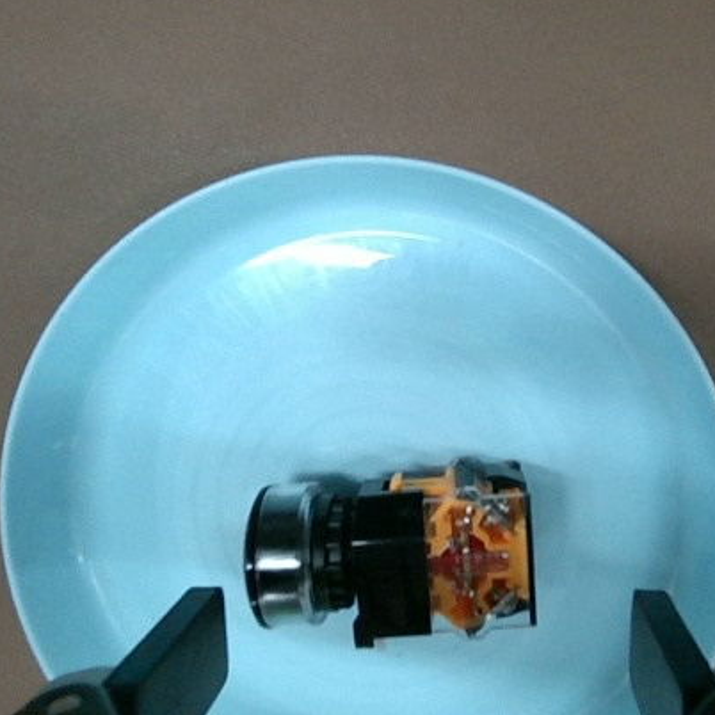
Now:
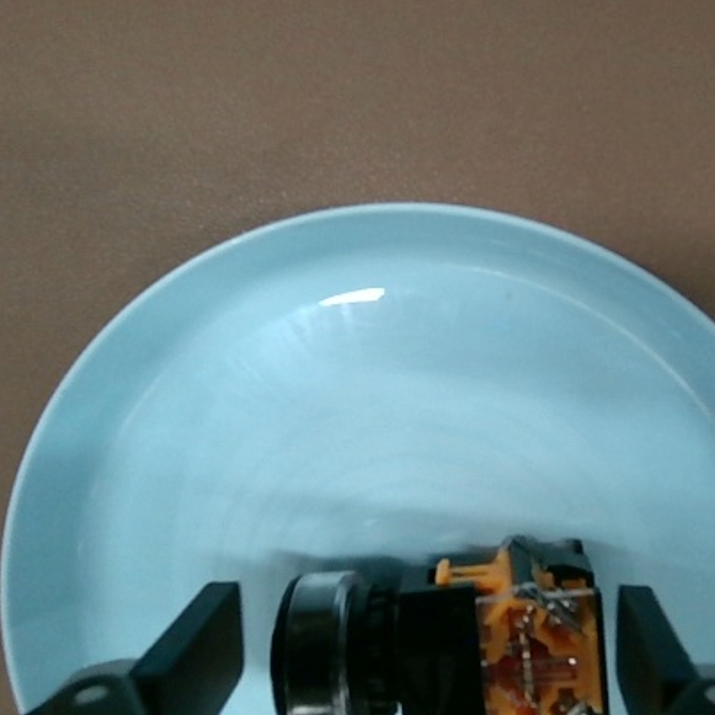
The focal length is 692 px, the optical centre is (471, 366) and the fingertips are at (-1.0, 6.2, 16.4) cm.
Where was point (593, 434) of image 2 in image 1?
[532, 369]
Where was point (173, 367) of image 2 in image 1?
[158, 300]
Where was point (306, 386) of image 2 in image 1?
[280, 321]
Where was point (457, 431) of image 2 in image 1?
[414, 362]
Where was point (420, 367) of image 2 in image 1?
[383, 307]
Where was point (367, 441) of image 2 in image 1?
[333, 370]
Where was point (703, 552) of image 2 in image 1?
[623, 476]
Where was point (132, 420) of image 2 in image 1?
[121, 347]
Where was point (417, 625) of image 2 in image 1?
[372, 527]
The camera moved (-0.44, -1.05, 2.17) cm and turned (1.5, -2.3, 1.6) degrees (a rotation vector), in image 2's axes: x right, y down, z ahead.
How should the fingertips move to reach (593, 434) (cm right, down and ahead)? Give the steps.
Match in image 1: (532, 369)
Lens distortion: small
Without the rotation = (532, 369) rotated by (-1.5, 2.3, -1.6) degrees = (560, 385)
Parallax in y = 385 - 434 = -49 px
Pixels from centre = 385 - 366 = 19 px
Depth = (focal length × move down - pixels from centre × move ahead) / parallax = (692 × (-1.05) - 19 × 2.17) / (-49) = (-726.6 - 41.23) / (-49) = -767.83 / (-49) = 15.7 cm
Right of the camera = (x - centre x) × depth / focal length = (593 - 471) × 15.7 / 692 = 2.8 cm
Down from the camera = (y - centre y) × depth / focal length = (434 - 366) × 15.7 / 692 = 1.5 cm
From the fingertips = (right, down, depth) - fingertips = (2.8, 1.5, 15.7) - (-1.0, 6.2, 16.4) = (3.8, -4.7, -0.7) cm
Is that point where the fingertips would close? no
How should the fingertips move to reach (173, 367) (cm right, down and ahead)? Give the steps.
Match in image 1: (158, 300)
Lens distortion: small
Without the rotation = (158, 300) rotated by (-1.5, 2.3, -1.6) degrees = (190, 327)
Parallax in y = 327 - 367 = -40 px
Pixels from centre = 327 - 366 = -39 px
Depth = (focal length × move down - pixels from centre × move ahead) / parallax = (692 × (-1.05) - (-39) × 2.17) / (-40) = (-726.6 - (-84.63)) / (-40) = -641.97 / (-40) = 16.0 cm
Right of the camera = (x - centre x) × depth / focal length = (173 - 471) × 16.0 / 692 = -6.9 cm
Down from the camera = (y - centre y) × depth / focal length = (367 - 366) × 16.0 / 692 = 0.0 cm
From the fingertips = (right, down, depth) - fingertips = (-6.9, 0.0, 16.0) - (-1.0, 6.2, 16.4) = (-5.9, -6.2, -0.4) cm
Is that point where the fingertips would close? no
